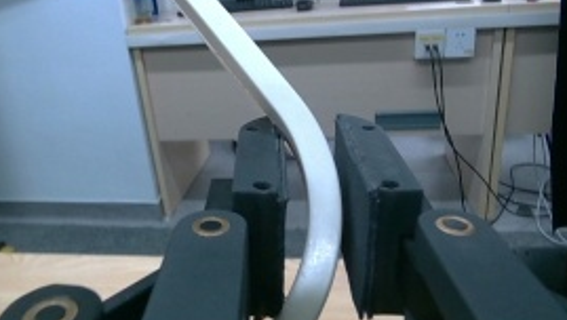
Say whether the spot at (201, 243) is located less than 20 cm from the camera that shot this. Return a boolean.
true
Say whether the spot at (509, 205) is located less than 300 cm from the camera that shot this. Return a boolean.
true
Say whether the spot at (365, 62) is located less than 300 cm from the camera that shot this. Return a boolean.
true
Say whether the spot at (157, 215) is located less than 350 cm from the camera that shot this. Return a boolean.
true
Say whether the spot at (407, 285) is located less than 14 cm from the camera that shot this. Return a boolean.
true
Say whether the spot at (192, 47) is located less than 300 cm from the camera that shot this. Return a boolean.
true
